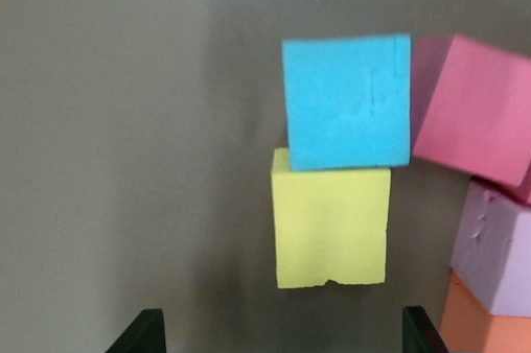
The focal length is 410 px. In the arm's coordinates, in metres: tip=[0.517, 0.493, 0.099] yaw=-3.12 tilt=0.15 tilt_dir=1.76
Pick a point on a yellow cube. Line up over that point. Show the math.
Yellow cube: at (329, 230)
Spot straight below the gripper: (286, 267)
Offset right in the picture ≈ 0.021 m
Offset up in the picture ≈ 0.021 m
Picture right, in the arm's axes = (cos(yaw), sin(yaw)) = (cos(-3.12), sin(-3.12)) = (-1.000, -0.022)
Picture up, in the arm's axes = (-sin(yaw), cos(yaw)) = (0.022, -1.000)
Move = offset right × picture right + offset up × picture up = 0.021 × (-1.000, -0.022) + 0.021 × (0.022, -1.000) = (-0.021, -0.021) m
Target = tip + move = (0.517, 0.493) + (-0.021, -0.021) = (0.496, 0.472) m
Length of the move = √((-0.021)² + (-0.021)²) = 0.030 m
Already lined up (within 0.02 m)? 0.030 ≥ 0.02, so no
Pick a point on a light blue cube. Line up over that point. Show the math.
Light blue cube: at (347, 100)
Spot straight below the gripper: (286, 267)
Offset right in the picture ≈ 0.028 m
Offset up in the picture ≈ 0.081 m
Picture right, in the arm's axes = (cos(yaw), sin(yaw)) = (cos(-3.12), sin(-3.12)) = (-1.000, -0.022)
Picture up, in the arm's axes = (-sin(yaw), cos(yaw)) = (0.022, -1.000)
Move = offset right × picture right + offset up × picture up = 0.028 × (-1.000, -0.022) + 0.081 × (0.022, -1.000) = (-0.026, -0.082) m
Target = tip + move = (0.517, 0.493) + (-0.026, -0.082) = (0.491, 0.411) m
Length of the move = √((-0.026)² + (-0.082)²) = 0.086 m
Already lined up (within 0.02 m)? 0.086 ≥ 0.02, so no
